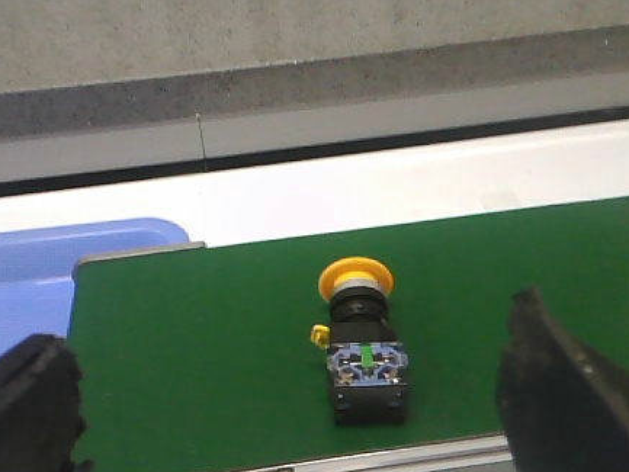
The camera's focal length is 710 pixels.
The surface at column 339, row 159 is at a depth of 61.0 cm.
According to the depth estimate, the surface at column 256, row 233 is 54.2 cm from the camera.
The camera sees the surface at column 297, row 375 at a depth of 35.3 cm.
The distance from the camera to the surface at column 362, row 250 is 41.9 cm.
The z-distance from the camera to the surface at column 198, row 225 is 55.0 cm.
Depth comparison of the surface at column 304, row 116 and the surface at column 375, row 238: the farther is the surface at column 304, row 116.
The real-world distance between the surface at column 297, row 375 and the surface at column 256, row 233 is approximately 20.5 cm.
